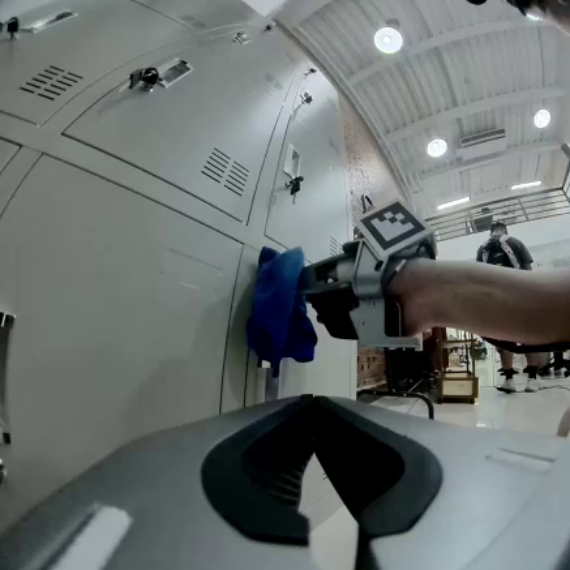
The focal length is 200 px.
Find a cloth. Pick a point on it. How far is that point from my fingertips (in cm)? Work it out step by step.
Where the fingertips would meet: at (327, 393), depth ≈ 11.0 cm
Cloth: at (281, 303), depth ≈ 21.3 cm
Forward = object depth - fingertip depth = 21.3 - 11.0 = 10.3 cm
Right of the fingertips ≈ -4.4 cm
Down from the fingertips ≈ -5.4 cm
Total distance = sqrt(forward^2 + right^2 + down^2) = sqrt(10.3^2 + (-4.4)^2 + (-5.4)^2) = 12.4 cm
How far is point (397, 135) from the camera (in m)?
3.06
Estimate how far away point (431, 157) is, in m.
3.14
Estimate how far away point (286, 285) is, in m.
0.21
